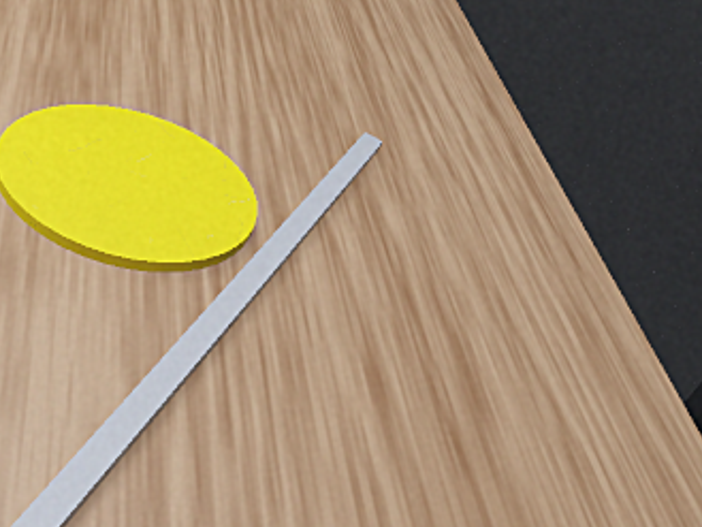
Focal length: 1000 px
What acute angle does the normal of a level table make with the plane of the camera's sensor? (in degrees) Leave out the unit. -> 33
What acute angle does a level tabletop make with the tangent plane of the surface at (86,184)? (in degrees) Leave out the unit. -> 0
